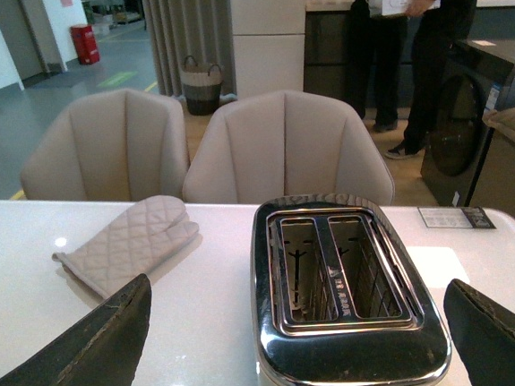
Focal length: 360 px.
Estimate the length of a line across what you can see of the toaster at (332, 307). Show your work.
Actual size ≈ 15.3 cm
Edges: (252, 307), (435, 307)
Apparent size = 435 − 252 = 183 px
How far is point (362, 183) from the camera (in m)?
0.858
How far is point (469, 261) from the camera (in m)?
0.624
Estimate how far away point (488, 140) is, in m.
1.667
